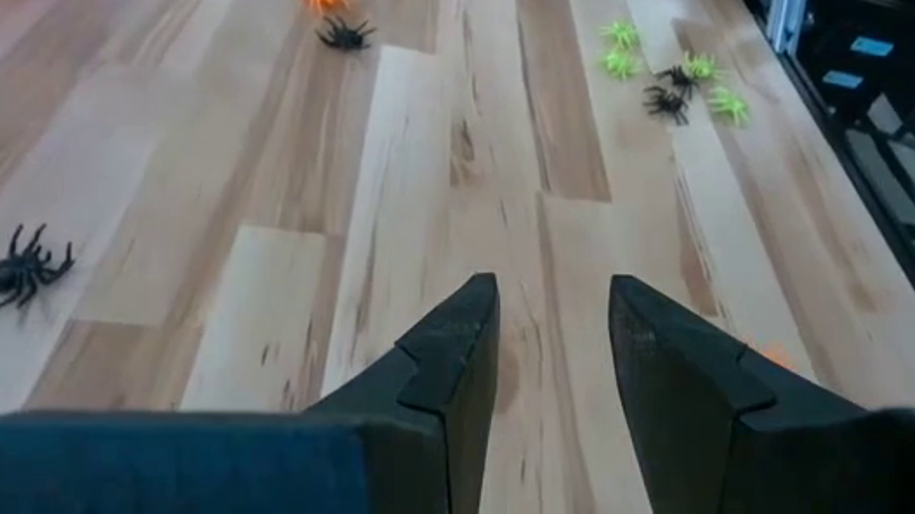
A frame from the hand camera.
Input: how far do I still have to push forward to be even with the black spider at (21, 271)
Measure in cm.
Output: The axial distance from the jaws to the black spider at (21, 271) is 8 cm.
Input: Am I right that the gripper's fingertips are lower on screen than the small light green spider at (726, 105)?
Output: Yes.
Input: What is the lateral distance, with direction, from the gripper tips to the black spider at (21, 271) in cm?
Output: Taken left-right from the claw, the black spider at (21, 271) is located 18 cm to the left.
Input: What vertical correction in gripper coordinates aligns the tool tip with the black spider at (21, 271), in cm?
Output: The up/down offset of the black spider at (21, 271) from the tool axis, in gripper coordinates, is 3 cm down.
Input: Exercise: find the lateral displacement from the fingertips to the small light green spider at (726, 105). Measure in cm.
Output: In the left-right direction, the small light green spider at (726, 105) is displaced from the claw by 14 cm to the right.
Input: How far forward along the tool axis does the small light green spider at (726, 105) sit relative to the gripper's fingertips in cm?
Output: The gripper's remaining advance to be level with the small light green spider at (726, 105) is 30 cm.
